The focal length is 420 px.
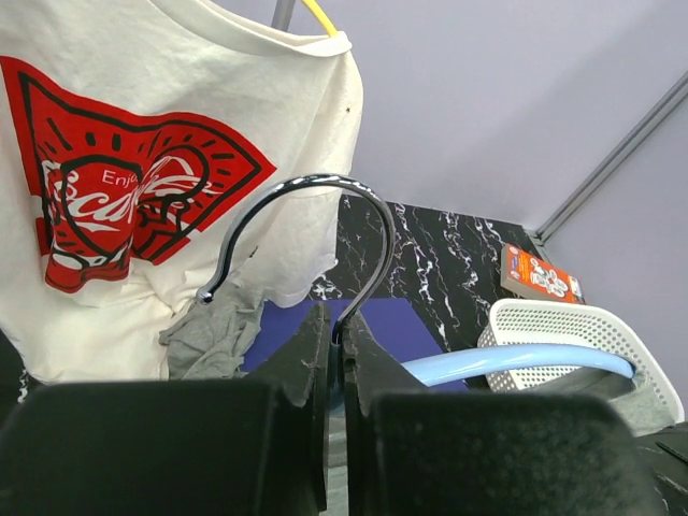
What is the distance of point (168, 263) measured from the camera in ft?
1.791

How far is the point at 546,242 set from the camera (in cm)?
114.7

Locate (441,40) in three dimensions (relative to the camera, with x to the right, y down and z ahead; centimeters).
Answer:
(16.2, -37.6, 70.6)

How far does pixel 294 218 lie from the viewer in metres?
0.482

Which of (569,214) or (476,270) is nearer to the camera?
(476,270)

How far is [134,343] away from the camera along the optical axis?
1.772 feet

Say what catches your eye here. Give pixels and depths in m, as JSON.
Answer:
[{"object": "shirt", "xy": [210, 339], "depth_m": 0.504}]

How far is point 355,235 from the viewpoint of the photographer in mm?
847

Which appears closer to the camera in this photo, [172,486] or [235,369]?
[172,486]

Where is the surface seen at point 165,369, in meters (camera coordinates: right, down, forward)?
(-0.228, 0.136, 0.527)

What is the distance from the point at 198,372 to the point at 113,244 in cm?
17.4

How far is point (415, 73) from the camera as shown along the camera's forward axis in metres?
0.744

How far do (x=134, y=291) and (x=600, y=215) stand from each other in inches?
40.28

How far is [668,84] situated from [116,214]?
1.056 m

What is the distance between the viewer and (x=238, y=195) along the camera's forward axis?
455mm

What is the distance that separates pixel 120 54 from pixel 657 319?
102.9 cm

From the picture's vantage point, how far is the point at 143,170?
0.384 m

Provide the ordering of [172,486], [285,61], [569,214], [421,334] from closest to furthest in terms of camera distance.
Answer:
[172,486] → [285,61] → [421,334] → [569,214]
